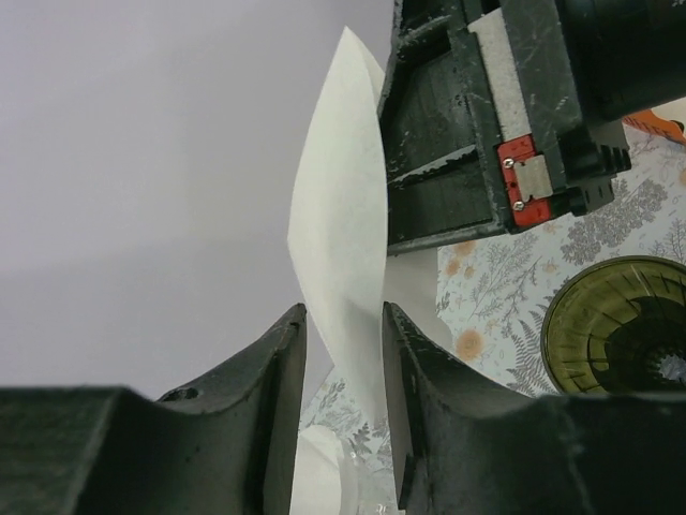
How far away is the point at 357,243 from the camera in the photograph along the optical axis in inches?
6.14

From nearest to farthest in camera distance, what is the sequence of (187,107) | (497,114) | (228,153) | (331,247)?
(497,114)
(331,247)
(187,107)
(228,153)

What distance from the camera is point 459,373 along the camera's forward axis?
0.281 ft

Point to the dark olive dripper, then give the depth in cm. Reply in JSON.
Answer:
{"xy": [626, 322], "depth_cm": 29.7}

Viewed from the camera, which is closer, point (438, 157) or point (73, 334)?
point (438, 157)

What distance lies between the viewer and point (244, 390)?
0.245 ft

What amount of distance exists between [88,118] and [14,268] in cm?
23.5

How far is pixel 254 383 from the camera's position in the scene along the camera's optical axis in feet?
0.26

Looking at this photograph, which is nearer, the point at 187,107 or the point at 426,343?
the point at 426,343

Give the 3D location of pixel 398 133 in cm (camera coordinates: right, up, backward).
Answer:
(1.6, 4.1, -13.7)

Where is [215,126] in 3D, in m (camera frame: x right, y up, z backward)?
(-0.192, 0.191, -0.603)

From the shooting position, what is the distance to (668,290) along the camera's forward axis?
0.26 meters

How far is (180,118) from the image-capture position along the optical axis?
584 mm

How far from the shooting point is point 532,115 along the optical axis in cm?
9.3

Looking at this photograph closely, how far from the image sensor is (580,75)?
0.302 feet

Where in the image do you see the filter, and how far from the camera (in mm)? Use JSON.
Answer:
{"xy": [342, 205], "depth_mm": 158}

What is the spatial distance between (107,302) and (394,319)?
638mm

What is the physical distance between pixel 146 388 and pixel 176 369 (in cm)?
5.8

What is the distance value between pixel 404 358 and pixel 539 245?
1.776ft
